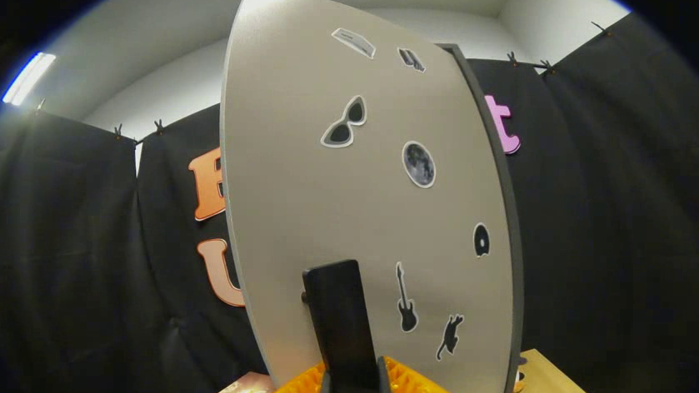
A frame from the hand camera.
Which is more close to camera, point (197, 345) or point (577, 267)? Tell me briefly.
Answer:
Point (577, 267), it seems.
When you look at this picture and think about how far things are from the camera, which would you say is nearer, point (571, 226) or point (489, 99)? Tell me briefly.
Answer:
Looks like point (571, 226).
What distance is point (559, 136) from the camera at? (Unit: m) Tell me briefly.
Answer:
Estimated at 0.786 m.
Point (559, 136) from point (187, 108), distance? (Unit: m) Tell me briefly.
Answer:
About 1.617 m apart.
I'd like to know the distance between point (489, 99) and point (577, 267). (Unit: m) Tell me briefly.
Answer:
Close to 0.772 m.
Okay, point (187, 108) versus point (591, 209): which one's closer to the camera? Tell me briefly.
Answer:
It's point (591, 209).
